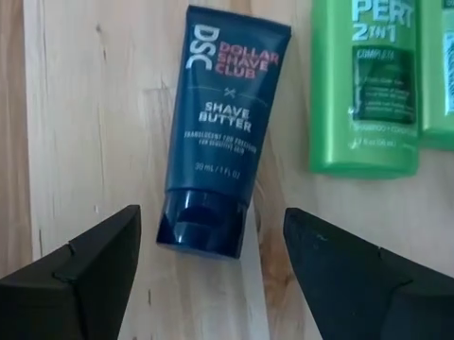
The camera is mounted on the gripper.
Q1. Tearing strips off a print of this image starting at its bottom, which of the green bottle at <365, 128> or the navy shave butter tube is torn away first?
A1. the green bottle

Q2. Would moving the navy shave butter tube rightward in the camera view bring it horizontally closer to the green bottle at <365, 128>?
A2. yes

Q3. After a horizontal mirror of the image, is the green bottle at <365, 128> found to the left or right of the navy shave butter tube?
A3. left

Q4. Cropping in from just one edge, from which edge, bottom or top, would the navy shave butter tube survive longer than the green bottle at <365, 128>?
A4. bottom

